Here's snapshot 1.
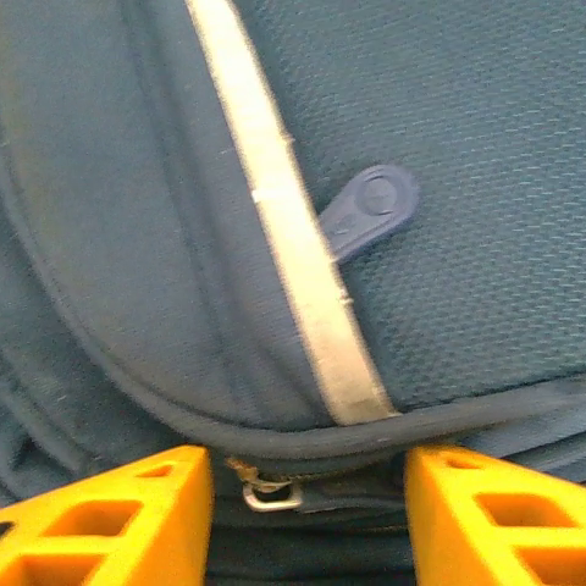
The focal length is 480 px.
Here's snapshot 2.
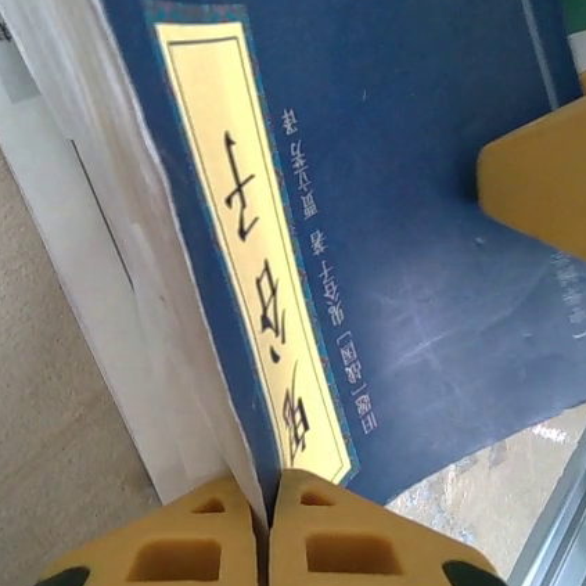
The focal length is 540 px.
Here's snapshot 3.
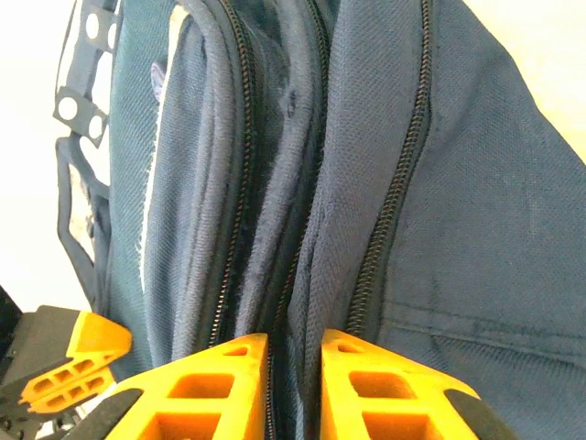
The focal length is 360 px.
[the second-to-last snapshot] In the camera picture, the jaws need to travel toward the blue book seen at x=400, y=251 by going up.
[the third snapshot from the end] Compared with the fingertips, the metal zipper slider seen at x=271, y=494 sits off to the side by 0.7 cm to the left.
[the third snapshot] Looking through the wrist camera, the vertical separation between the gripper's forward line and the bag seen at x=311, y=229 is 2.9 cm up.
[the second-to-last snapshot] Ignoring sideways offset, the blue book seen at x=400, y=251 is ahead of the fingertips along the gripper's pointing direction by 4.4 cm.
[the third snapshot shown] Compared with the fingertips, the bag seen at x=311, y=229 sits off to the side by 0.4 cm to the right.
